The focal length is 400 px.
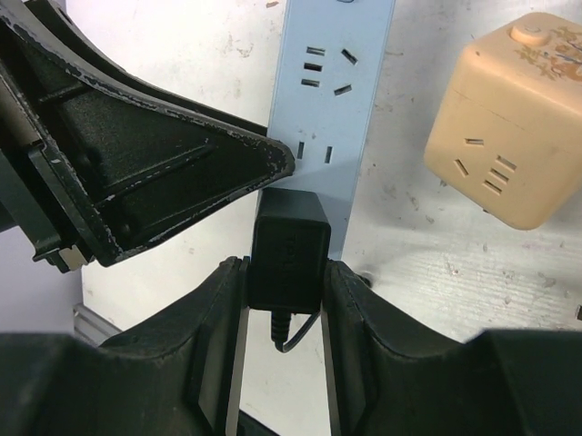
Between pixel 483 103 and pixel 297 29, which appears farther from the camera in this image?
pixel 297 29

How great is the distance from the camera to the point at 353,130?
174 mm

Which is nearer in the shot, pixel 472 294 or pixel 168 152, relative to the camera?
pixel 168 152

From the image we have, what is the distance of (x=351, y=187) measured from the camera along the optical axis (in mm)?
182

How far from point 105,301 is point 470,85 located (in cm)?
54.3

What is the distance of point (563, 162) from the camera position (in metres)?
0.127

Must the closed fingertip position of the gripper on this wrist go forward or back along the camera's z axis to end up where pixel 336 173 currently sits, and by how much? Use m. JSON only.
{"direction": "forward", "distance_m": 0.030}

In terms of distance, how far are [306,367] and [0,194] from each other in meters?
0.240

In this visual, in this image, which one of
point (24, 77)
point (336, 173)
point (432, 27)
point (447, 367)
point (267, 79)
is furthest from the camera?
point (267, 79)

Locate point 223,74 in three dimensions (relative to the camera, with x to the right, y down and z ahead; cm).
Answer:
(-5.8, -12.2, 33.5)

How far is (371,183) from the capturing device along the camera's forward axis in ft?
0.824

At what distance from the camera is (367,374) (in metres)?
0.071

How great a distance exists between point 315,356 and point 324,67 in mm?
215

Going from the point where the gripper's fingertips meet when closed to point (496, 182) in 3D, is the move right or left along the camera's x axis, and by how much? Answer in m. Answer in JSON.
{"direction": "right", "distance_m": 0.082}

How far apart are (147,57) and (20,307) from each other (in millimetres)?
411

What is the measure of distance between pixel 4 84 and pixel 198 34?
0.255 metres

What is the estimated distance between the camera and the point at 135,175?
15.1 centimetres

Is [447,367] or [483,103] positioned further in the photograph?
[483,103]

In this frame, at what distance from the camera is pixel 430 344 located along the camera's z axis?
69 millimetres

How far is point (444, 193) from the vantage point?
0.221 m

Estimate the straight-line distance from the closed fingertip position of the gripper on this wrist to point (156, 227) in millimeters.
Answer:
53

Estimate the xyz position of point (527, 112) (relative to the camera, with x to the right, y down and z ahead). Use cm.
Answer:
(7.8, -3.5, 12.8)

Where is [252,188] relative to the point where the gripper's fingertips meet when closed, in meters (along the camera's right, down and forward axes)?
(-0.014, -0.030, 0.017)

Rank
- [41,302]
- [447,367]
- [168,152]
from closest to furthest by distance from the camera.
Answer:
1. [447,367]
2. [168,152]
3. [41,302]

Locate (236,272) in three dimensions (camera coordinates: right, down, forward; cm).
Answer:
(-1.7, 1.7, 12.8)

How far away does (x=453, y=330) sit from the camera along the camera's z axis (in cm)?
22.5

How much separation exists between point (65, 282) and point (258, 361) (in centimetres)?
41.6
